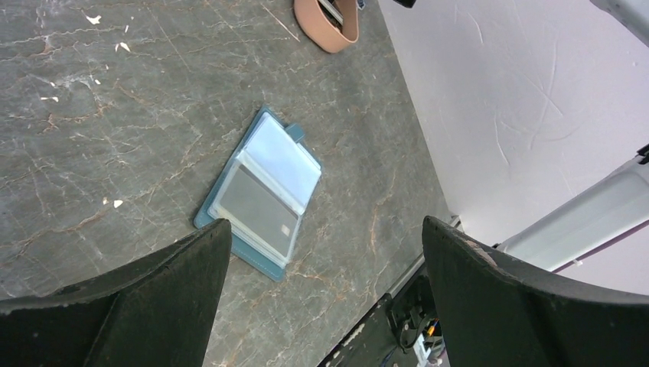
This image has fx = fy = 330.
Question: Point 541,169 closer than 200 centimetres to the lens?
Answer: yes

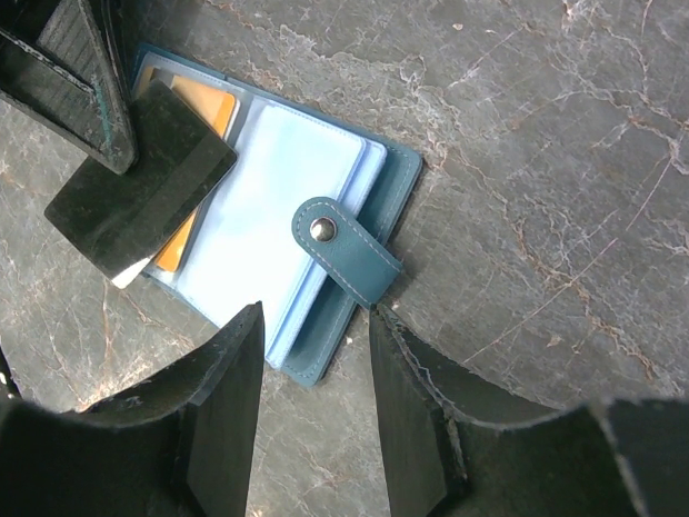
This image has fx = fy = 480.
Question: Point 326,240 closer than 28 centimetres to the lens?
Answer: yes

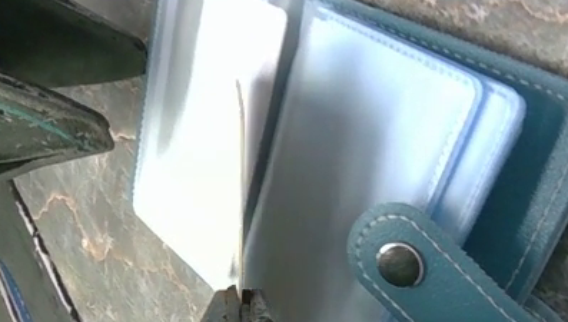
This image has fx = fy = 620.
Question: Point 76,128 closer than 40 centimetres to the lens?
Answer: yes

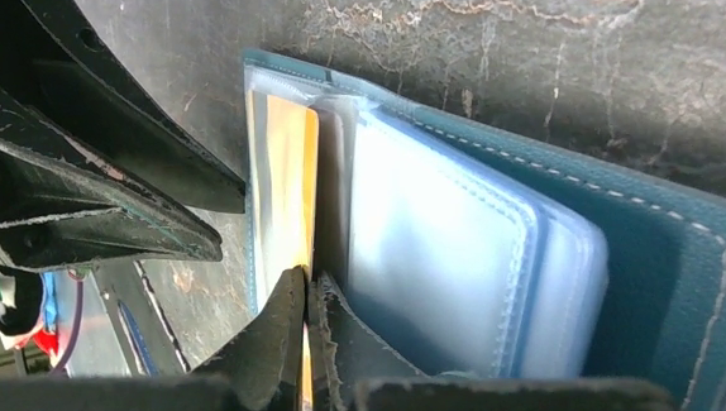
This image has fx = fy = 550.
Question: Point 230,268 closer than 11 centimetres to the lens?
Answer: no

